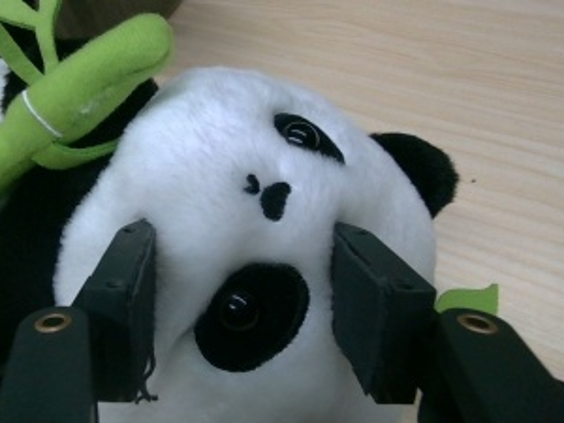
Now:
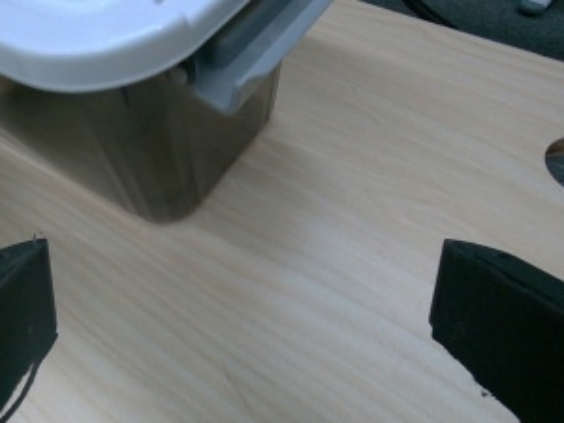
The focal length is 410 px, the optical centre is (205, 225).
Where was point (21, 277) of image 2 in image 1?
on the gripper
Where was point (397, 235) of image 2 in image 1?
[300, 44]
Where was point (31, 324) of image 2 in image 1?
on the gripper
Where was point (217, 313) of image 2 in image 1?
hidden
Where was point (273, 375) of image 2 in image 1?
hidden
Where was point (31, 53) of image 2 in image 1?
out of view
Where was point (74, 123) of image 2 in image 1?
out of view
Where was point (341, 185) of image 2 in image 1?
[252, 21]
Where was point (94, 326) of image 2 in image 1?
hidden
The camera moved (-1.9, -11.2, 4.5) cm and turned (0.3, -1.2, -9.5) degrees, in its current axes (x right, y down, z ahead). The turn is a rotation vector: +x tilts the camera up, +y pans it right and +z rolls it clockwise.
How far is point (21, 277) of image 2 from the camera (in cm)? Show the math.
Same point in image 1: it moves with the camera, so can't triangulate
Estimated depth ≈ 7.4 cm
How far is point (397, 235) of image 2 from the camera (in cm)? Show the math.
Same point in image 1: (300, 44)
Lens distortion: small
Corrected for the turn = (300, 44) rotated by (-0.3, 1.2, 9.5) degrees = (337, 64)
Disparity in y = 64 - 235 = -171 px
Pixels from centre = 64 - 225 = -161 px
Depth = (focal length · move down - pixels from centre · move ahead) / disparity = (410 · (-11.2) - (-161) · 4.5) / (-171) = (-4592 - (-724.5)) / (-171) = -3867.5 / (-171) = 22.6 cm
